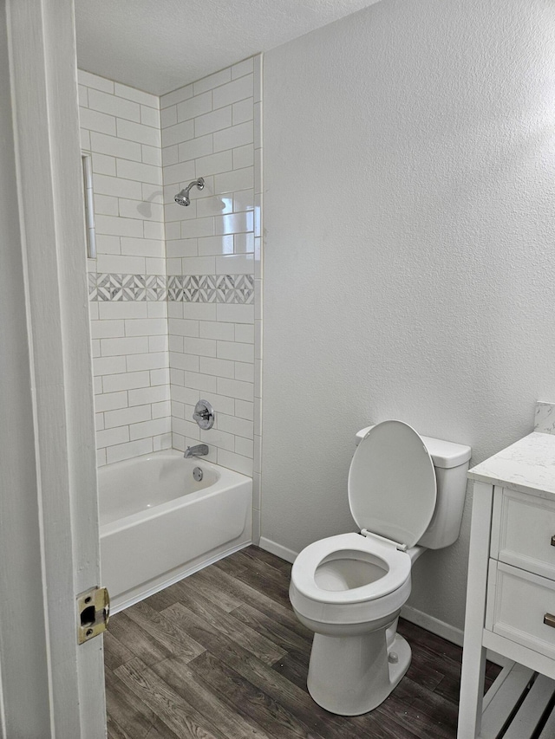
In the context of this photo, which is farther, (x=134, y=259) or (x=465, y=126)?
(x=134, y=259)

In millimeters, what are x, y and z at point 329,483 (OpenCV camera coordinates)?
(257, 560, 2498)

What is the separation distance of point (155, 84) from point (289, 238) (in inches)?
50.9

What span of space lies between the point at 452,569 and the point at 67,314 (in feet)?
6.46

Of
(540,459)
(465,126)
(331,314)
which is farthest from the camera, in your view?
(331,314)

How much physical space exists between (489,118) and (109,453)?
257 centimetres

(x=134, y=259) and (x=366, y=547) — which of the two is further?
(x=134, y=259)

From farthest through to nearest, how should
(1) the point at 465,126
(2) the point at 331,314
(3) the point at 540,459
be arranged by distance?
(2) the point at 331,314, (1) the point at 465,126, (3) the point at 540,459

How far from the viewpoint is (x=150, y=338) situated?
10.5 feet

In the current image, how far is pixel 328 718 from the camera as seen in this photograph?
5.75 feet

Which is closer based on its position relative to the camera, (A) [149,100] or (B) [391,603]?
(B) [391,603]

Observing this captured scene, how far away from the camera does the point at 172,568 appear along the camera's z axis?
2533mm

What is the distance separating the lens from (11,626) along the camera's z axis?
57cm

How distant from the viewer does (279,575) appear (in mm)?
2600

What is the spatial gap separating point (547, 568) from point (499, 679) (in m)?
0.81

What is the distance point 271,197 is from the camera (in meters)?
2.56

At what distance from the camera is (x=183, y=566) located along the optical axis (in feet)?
8.52

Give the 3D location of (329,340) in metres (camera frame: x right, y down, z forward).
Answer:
(0.24, -0.13, 2.40)

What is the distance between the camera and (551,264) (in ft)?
5.69

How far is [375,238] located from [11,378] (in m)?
1.87

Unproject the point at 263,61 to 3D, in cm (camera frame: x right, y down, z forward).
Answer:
(-7, -151, 251)

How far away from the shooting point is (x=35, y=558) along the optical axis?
59 centimetres

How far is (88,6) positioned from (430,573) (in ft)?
8.96
